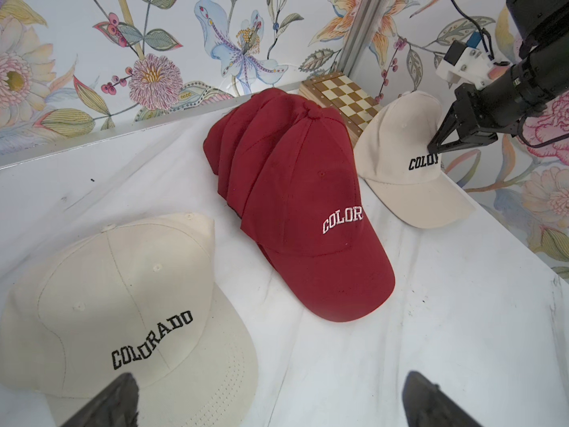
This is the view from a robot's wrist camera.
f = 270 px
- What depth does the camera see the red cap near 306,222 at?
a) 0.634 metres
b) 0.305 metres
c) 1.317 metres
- b
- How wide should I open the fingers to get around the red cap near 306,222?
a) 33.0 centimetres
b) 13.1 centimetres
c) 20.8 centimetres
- b
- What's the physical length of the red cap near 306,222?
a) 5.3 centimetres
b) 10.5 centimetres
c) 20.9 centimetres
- c
